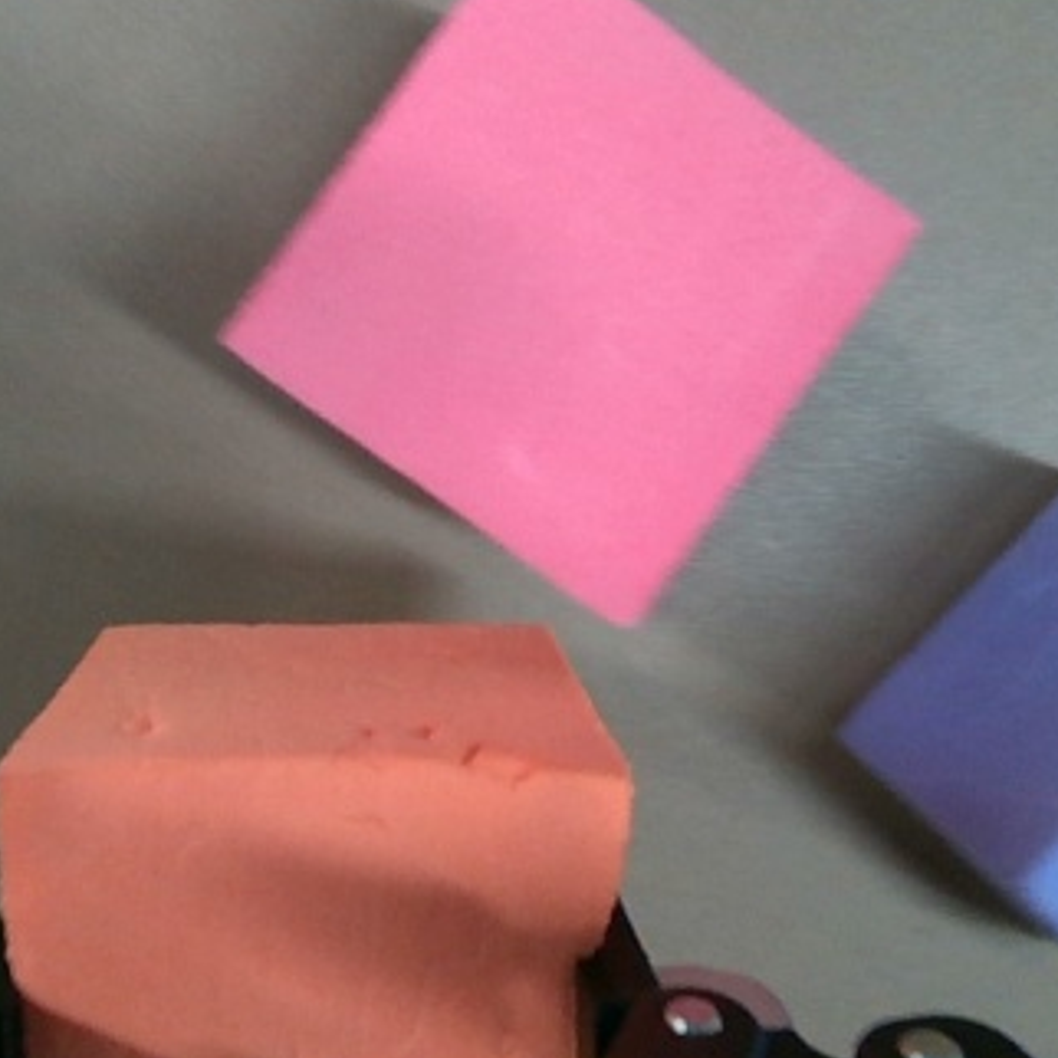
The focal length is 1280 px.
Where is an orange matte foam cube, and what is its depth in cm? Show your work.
Location: (313, 859)
Opposite edges: (8, 918), (606, 918)
Size in pixels = 606 - 8 = 598 px
Physical size ≈ 5.8 cm
Distance from the camera = focal length * physical size / size in pixels = 1280 * 5.8 / 598 = 12.4 cm
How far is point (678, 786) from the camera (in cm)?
21.3
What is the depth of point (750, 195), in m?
0.15
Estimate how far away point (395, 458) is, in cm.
14.9
